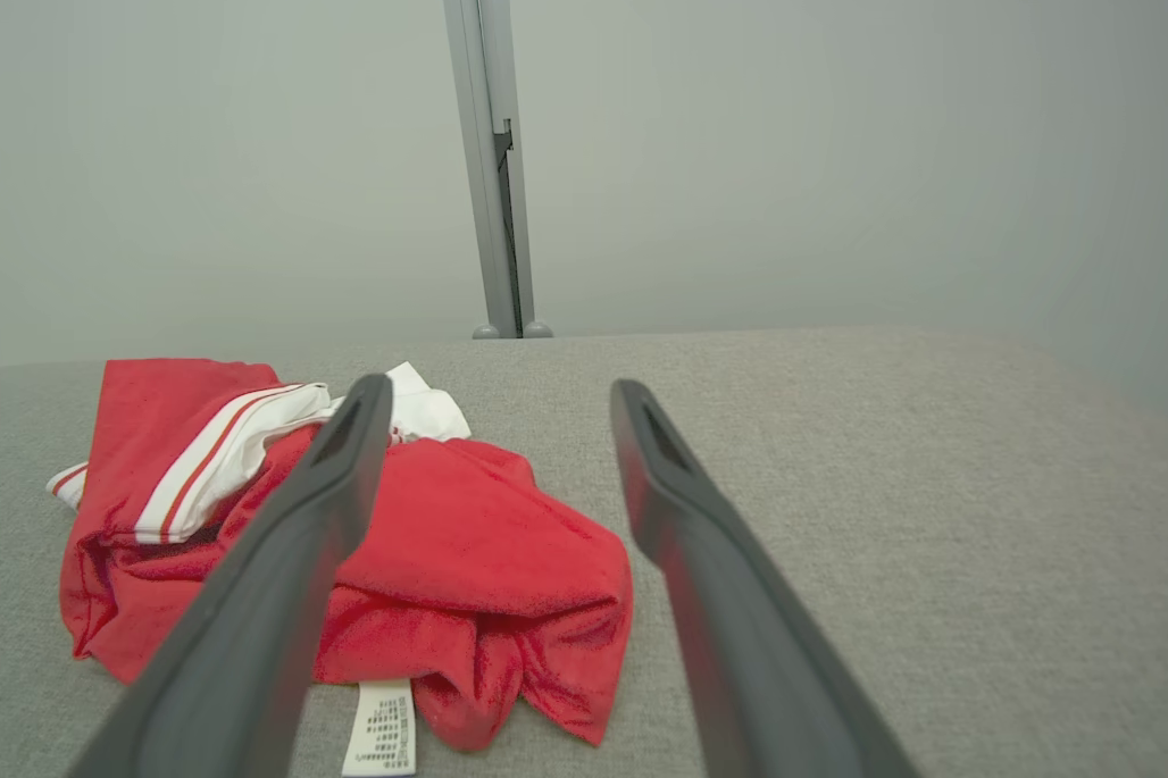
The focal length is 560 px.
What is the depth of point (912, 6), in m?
0.512
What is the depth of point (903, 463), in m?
0.269
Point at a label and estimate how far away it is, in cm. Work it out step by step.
Position in the image: (381, 742)
Edges: (352, 728), (415, 728)
Size in the image = 415 - 352 = 63 px
Real size: about 2.2 cm
Distance from the camera = focal length * real size / size in the image = 560 * 2.2 / 63 = 19.6 cm
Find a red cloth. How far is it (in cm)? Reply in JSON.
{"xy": [482, 592], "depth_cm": 18.6}
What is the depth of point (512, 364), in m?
0.407
